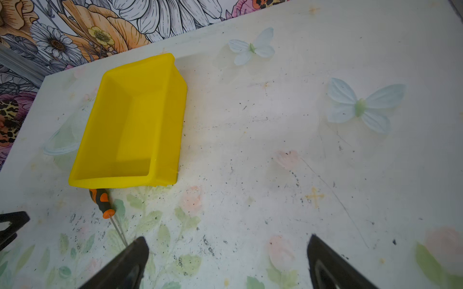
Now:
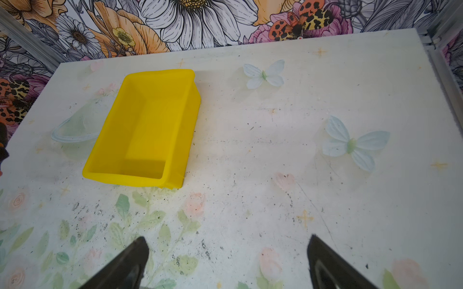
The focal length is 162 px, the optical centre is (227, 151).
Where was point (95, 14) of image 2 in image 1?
[67, 16]
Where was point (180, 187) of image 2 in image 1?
[175, 182]
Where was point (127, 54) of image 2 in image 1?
[109, 55]
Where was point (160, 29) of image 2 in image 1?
[137, 20]
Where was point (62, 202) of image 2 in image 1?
[59, 216]
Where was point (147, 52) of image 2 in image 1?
[129, 48]
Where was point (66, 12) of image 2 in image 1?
[37, 19]
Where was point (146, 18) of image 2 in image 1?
[119, 10]
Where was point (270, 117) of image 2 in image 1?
[264, 92]
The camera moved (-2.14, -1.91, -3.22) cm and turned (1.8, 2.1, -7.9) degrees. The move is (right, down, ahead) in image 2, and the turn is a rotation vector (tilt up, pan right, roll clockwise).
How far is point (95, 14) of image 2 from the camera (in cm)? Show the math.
Match in image 1: (67, 16)
Lens distortion: small, but non-square pixels can throw off triangulation
Depth ≈ 47.6 cm
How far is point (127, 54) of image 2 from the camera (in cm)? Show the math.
Match in image 1: (109, 55)
Lens distortion: small, but non-square pixels can throw off triangulation
Depth ≈ 58.5 cm
